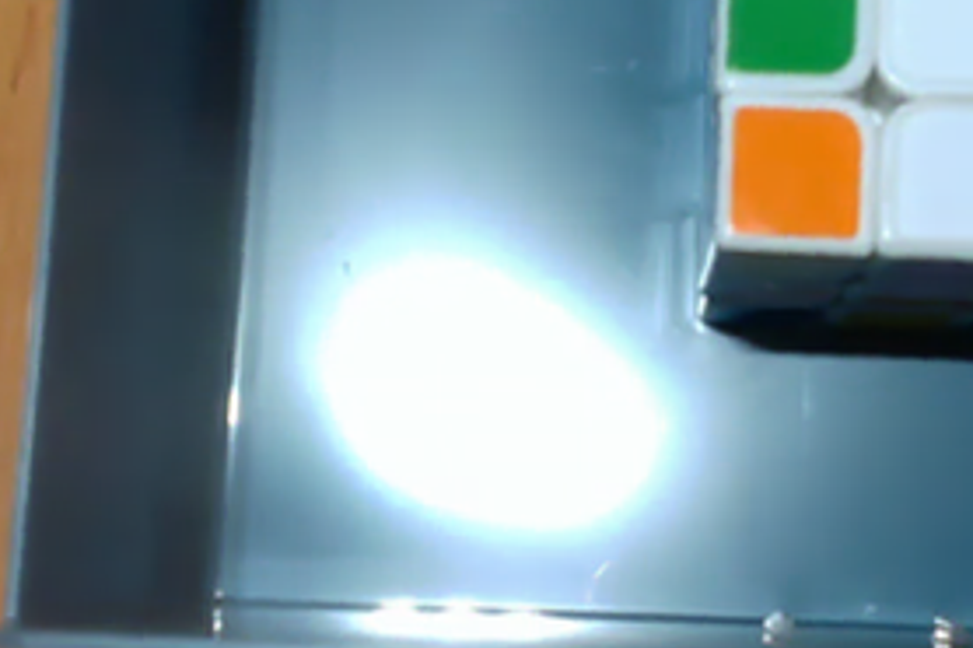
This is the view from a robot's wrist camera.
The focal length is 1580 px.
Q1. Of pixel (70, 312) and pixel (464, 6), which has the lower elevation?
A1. pixel (464, 6)

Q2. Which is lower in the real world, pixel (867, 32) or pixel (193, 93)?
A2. pixel (193, 93)

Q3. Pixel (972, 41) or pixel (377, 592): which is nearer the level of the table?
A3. pixel (377, 592)

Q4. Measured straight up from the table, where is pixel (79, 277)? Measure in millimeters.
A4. 51

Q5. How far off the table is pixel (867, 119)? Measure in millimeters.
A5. 60

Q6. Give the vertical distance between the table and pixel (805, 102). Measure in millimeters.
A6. 60

